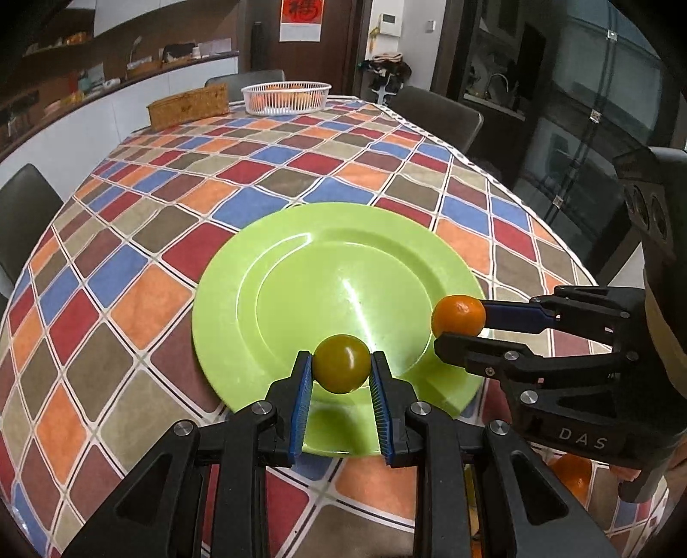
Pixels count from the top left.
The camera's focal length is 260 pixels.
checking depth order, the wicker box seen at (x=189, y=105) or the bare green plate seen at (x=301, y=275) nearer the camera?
bare green plate
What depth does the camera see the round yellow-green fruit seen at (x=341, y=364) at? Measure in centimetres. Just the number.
10.7
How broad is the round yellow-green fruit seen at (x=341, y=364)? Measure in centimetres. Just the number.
2.5
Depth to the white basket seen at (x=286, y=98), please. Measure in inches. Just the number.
21.4
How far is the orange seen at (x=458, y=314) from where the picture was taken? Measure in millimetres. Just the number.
135
